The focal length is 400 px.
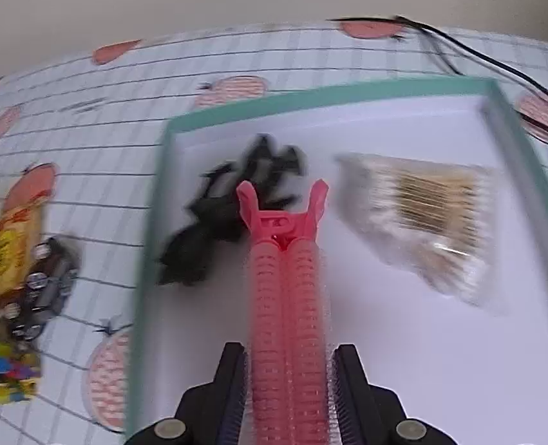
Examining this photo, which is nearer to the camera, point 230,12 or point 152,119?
point 152,119

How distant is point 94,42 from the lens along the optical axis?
0.437 meters

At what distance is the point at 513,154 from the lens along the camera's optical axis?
0.708ft

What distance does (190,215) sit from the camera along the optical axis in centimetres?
24.5

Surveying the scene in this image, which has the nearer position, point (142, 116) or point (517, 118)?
point (517, 118)

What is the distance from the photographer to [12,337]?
0.675 ft

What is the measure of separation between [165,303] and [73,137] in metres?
0.217

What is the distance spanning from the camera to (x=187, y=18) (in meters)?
0.395

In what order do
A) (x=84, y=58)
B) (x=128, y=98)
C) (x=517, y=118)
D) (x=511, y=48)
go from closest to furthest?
(x=517, y=118) → (x=511, y=48) → (x=128, y=98) → (x=84, y=58)

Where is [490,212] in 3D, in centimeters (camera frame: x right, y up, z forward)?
(11.2, 0.7, 18.6)

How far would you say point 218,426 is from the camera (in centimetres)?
7.7

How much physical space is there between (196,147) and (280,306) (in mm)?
184

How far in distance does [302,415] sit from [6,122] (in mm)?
489

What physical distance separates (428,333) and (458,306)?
2.2 centimetres

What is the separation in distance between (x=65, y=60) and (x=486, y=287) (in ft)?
1.705

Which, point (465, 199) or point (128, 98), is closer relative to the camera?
point (465, 199)

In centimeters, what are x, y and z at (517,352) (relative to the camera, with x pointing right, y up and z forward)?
(12.1, -6.3, 16.4)

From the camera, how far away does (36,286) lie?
21.8 centimetres

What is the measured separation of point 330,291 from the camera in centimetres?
20.3

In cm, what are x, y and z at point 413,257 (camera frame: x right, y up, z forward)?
(6.9, -1.7, 18.7)

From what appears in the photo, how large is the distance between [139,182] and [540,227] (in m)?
0.268

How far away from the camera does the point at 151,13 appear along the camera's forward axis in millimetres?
395

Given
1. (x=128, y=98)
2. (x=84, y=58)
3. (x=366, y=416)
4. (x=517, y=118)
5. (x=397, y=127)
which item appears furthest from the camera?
(x=84, y=58)
